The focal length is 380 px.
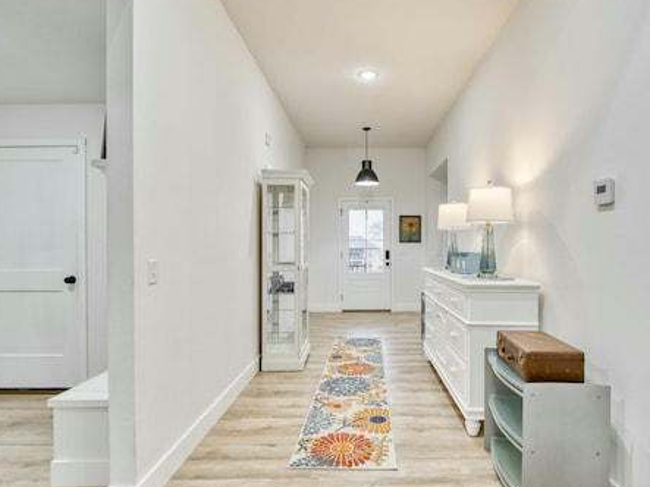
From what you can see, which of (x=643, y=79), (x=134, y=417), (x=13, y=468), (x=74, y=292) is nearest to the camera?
(x=643, y=79)

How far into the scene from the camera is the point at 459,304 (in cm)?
252

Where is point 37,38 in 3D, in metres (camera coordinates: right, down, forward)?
(-1.68, -1.22, 2.51)

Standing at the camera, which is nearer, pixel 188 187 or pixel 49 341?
pixel 188 187

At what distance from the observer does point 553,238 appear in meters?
2.12

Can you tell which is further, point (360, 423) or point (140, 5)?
point (360, 423)

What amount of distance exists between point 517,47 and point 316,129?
361 cm

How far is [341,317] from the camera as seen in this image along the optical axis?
21.3 feet

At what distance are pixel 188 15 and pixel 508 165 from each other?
239 centimetres

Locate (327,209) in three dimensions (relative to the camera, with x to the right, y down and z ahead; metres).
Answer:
(0.10, -0.62, 7.01)

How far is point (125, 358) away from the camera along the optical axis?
1.82 meters

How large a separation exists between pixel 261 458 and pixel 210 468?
270 mm

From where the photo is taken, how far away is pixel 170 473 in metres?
2.11

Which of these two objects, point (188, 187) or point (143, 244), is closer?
point (143, 244)

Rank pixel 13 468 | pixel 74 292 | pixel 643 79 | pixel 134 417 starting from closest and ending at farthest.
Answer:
pixel 643 79 → pixel 134 417 → pixel 13 468 → pixel 74 292

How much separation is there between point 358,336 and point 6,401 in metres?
3.43

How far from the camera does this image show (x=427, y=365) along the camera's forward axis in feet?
12.4

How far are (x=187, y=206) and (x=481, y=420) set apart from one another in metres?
2.23

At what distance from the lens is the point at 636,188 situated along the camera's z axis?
143 centimetres

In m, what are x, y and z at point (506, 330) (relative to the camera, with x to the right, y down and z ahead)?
(1.12, 0.53, 2.22)

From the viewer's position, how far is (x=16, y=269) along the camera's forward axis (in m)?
3.63

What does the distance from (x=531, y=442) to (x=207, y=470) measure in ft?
5.44

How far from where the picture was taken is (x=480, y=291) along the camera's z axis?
2276 mm
